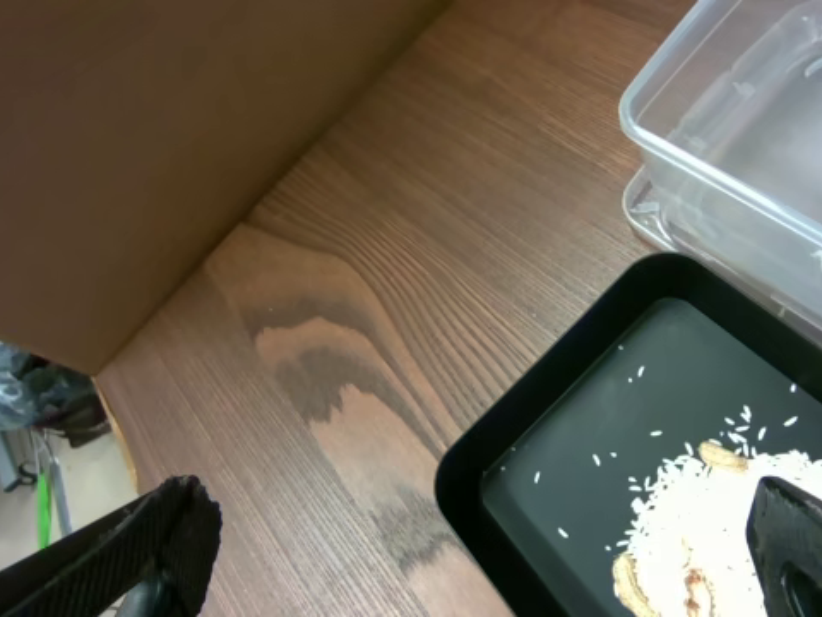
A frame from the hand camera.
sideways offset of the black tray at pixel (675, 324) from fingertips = 11.0 cm right
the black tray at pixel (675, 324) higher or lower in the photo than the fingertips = higher
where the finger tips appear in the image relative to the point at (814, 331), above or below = below
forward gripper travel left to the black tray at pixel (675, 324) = 21.2 cm
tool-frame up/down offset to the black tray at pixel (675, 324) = 7.6 cm down
